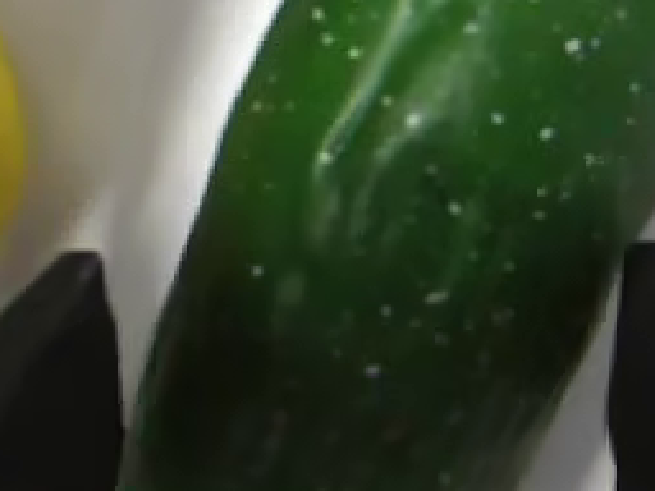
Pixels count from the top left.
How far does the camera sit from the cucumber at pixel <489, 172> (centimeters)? 11.2cm
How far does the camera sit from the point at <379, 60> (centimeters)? 11.1cm
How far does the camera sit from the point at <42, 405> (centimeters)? 9.8cm
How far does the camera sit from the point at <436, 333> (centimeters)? 11.6cm
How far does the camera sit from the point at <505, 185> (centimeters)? 11.2cm
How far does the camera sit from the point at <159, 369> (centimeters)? 13.1cm
